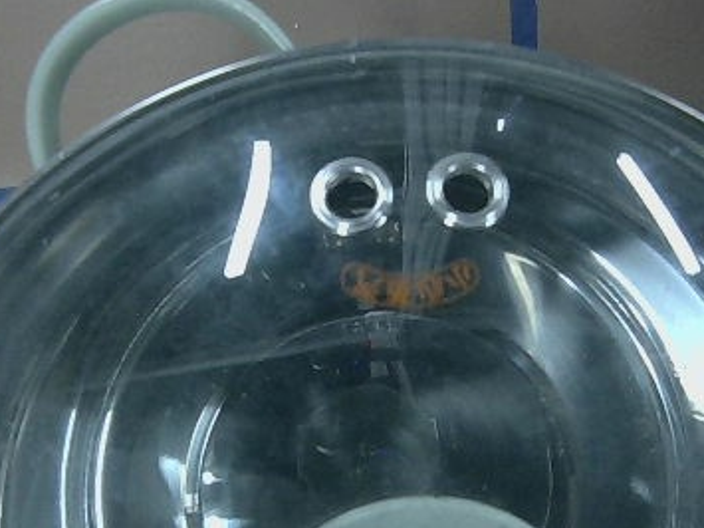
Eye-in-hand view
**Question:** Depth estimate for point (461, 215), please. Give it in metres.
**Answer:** 0.241 metres

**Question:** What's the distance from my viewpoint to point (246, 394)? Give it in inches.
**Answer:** 10.7 inches

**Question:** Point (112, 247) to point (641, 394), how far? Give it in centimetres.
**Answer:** 15.0 centimetres

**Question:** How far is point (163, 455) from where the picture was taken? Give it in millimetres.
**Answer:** 270 millimetres

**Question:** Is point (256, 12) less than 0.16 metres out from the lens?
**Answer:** Nope

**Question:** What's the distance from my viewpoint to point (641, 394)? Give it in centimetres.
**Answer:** 25.8 centimetres

